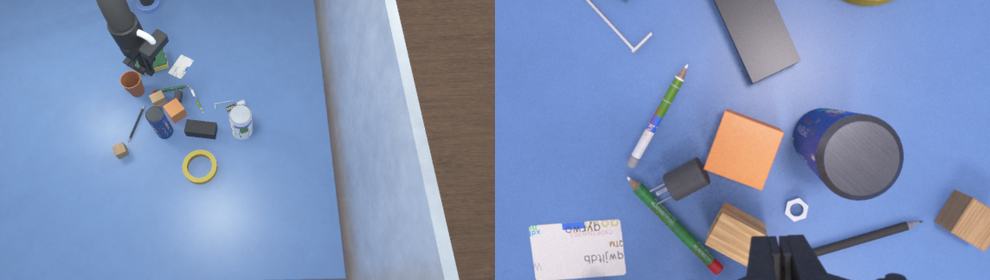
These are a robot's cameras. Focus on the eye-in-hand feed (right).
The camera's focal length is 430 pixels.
Question: Is the pen at (656, 118) out past 21cm from the camera?
Answer: yes

Question: In this picture, how far from the camera is the can at (849, 152)? (Unit: centimeters) Round it. Just the number.
Answer: 25

Question: What distance separates the plug at (683, 180) from the nut at (799, 214)? (Unit: centimeters) Round it. Just the number.
Answer: 11

Question: How far is the nut at (799, 214) from where the picture was taken? (Unit: centimeters) Round it. Just the number.
Answer: 39

